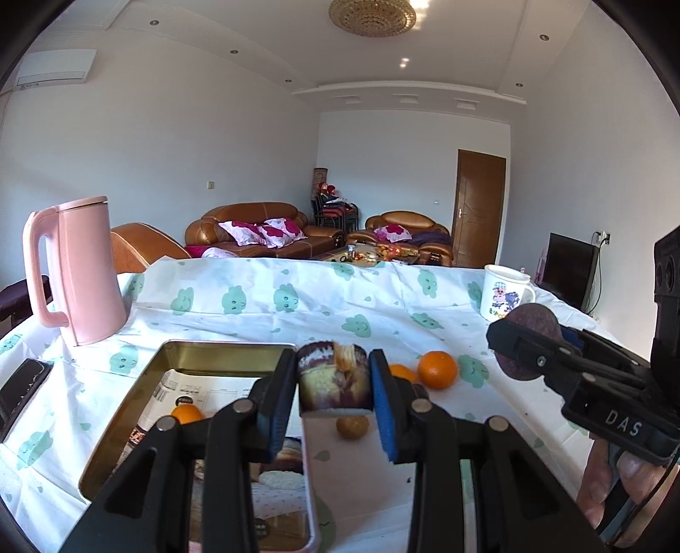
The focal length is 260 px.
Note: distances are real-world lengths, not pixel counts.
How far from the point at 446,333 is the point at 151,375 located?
1.323 feet

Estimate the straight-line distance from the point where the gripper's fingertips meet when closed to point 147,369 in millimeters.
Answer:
184

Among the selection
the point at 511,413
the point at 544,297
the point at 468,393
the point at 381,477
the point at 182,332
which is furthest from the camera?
the point at 544,297

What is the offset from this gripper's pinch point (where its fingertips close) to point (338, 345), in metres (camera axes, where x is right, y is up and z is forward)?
(0.003, 0.012, -0.022)

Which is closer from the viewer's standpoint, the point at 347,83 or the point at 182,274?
the point at 182,274

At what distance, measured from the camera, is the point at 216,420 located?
0.067 metres

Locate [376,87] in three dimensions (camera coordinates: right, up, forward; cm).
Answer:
(66.0, 307.7, 300.2)

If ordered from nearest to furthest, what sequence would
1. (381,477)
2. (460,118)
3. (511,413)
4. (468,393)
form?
(381,477)
(511,413)
(468,393)
(460,118)

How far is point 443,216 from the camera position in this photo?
4005 millimetres

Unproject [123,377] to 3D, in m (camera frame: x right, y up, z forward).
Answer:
(-0.243, -0.100, 0.217)

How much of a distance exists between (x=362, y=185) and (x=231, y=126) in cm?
254.8

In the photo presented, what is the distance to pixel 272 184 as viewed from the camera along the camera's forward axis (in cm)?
360.7

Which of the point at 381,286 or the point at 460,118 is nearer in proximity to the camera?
the point at 381,286

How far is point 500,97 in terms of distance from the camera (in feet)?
7.569

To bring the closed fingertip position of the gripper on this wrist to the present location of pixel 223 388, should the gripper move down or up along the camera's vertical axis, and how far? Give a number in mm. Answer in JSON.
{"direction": "down", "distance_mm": 67}

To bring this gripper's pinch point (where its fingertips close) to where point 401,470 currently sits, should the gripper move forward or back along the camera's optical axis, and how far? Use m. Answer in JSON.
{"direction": "forward", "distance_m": 0.035}

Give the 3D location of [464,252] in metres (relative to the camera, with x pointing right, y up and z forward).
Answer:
(2.262, 0.664, 4.032)

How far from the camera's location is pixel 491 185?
354.0 cm

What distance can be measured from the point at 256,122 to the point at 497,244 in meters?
4.279

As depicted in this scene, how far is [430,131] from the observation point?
143.76 inches

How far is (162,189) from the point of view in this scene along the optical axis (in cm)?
204.3

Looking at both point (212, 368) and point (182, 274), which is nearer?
point (212, 368)

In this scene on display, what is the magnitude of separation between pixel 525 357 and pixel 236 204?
319.7cm

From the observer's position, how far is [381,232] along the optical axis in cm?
364.8

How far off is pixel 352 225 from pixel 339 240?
758mm

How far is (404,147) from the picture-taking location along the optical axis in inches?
154.33

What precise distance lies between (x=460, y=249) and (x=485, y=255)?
469mm
